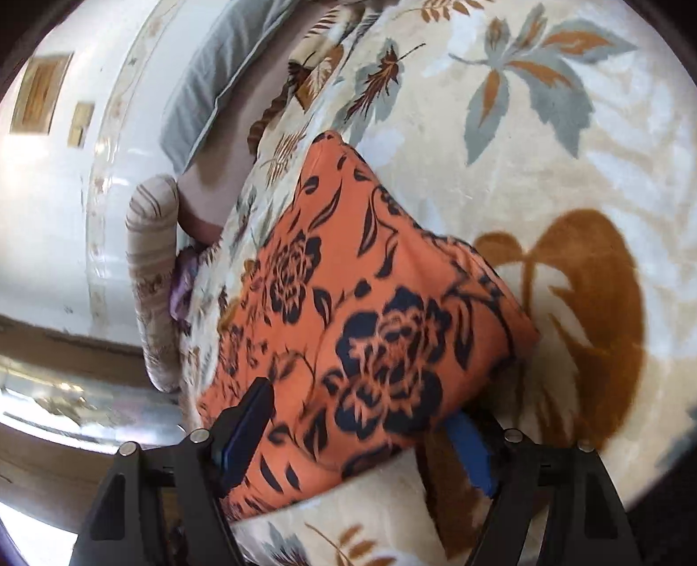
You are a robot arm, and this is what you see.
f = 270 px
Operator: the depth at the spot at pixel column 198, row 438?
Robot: 68 millimetres
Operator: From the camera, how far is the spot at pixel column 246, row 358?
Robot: 263 millimetres
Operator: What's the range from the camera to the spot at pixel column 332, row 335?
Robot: 151 millimetres
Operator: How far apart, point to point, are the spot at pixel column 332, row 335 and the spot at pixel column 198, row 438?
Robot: 94 millimetres
